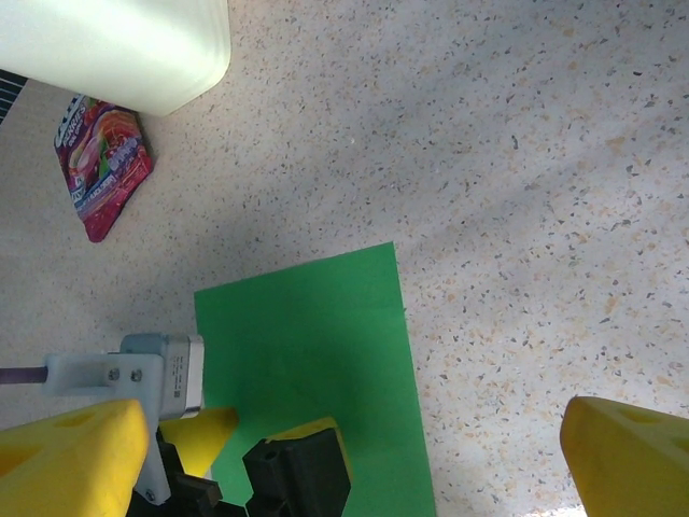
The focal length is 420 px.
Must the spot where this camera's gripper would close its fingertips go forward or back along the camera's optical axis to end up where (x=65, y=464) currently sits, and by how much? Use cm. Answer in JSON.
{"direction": "back", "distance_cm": 2.3}

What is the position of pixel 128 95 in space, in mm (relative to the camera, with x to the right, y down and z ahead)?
(-184, -142, 353)

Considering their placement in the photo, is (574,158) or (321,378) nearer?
(574,158)

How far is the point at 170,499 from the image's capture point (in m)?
0.198

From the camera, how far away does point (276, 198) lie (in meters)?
0.313

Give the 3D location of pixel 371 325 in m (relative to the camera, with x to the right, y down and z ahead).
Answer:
(0.016, 0.039, 0.264)

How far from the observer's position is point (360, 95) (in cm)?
27.5

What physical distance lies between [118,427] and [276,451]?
0.440ft

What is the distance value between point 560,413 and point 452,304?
7.4 centimetres

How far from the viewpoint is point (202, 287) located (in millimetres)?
356

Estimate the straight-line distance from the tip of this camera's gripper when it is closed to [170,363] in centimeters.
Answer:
14.1

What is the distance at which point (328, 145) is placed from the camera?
0.288m

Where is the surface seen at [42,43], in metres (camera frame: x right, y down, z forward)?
(-0.201, -0.145, 0.277)

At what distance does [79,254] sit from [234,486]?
32.5 cm

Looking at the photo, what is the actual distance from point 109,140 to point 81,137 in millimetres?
54

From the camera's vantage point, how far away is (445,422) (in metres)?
0.236

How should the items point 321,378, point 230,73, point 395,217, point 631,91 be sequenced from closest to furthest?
point 631,91
point 395,217
point 321,378
point 230,73

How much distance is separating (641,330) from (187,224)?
0.335 metres

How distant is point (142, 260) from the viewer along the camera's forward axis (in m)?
0.408

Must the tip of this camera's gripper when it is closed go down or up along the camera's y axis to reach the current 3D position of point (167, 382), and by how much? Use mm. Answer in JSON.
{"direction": "down", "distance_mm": 23}

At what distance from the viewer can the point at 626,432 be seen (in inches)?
2.86

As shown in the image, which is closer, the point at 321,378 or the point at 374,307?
the point at 374,307

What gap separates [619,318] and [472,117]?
0.127m

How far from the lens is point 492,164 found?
0.743 feet

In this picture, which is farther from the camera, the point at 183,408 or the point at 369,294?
the point at 369,294

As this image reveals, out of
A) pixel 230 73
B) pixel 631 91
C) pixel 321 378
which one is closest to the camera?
pixel 631 91

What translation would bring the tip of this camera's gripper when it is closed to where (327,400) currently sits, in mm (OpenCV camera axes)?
(-14, 57, 188)
